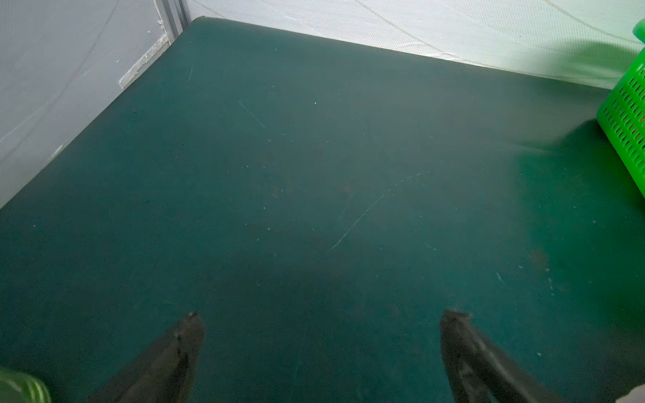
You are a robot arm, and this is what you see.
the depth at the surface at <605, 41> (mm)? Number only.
320

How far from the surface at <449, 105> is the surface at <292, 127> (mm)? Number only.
198

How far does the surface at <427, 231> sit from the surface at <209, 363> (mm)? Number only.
168

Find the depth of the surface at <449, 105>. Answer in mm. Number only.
298

